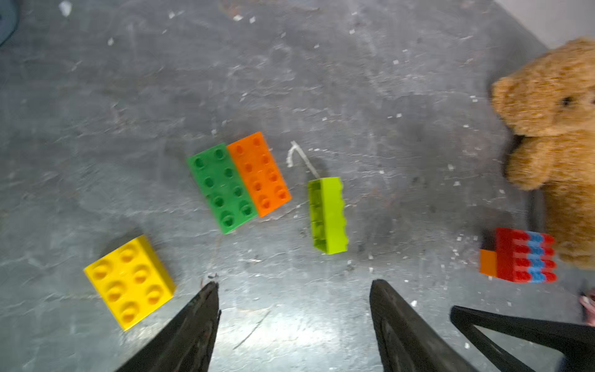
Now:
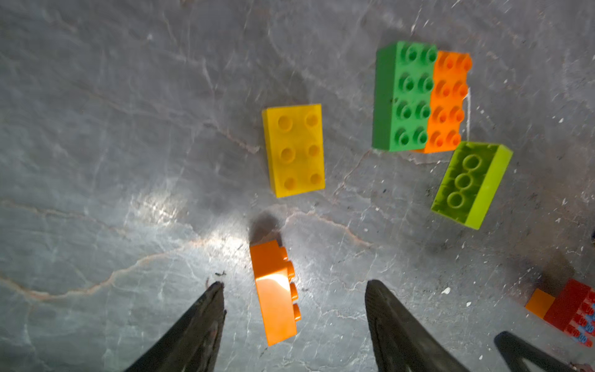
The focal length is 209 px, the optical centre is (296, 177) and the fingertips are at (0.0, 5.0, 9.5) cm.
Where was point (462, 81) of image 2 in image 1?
[260, 153]
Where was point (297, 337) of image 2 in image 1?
out of view
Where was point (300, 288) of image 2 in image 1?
out of view
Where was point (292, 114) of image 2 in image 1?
[108, 260]
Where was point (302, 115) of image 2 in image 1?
[117, 257]
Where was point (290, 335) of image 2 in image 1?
out of view
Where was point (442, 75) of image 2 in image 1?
[240, 158]
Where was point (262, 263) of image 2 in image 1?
out of view
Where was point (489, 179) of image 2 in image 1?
[328, 207]
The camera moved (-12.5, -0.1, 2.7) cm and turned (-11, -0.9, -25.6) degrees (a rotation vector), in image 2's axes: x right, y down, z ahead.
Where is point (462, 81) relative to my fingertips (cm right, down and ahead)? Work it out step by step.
In image 1: (260, 153)
Lens distortion: small
With the camera's turn undone = (260, 153) rotated by (11, 0.9, 25.6) degrees = (285, 99)
Disparity in x = 285 - 462 = -177 px
Pixels from centre = 285 - 296 = -11 px
Depth = (focal length × move right - pixels from centre × move ahead) / disparity = (209 × (-12.5) - (-11) × 2.7) / (-177) = (-2612.5 - (-29.7)) / (-177) = -2582.8 / (-177) = 14.6 cm
Right of the camera ≈ 11.6 cm
Down from the camera ≈ -6.3 cm
Offset = (right, down, depth) - fingertips = (11.6, -6.3, 14.6) - (0.0, 5.0, 9.5) = (11.6, -11.3, 5.1) cm
Between the fingers? no
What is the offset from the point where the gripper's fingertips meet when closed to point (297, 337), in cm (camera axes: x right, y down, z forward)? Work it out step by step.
In image 1: out of view, so can't triangulate
Estimated depth ≈ 17.7 cm
Right of the camera ≈ 0.1 cm
Down from the camera ≈ 12.8 cm
Offset = (right, down, depth) - fingertips = (0.1, 12.8, 17.7) - (0.0, 5.0, 9.5) = (0.1, 7.8, 8.2) cm
Between the fingers? no
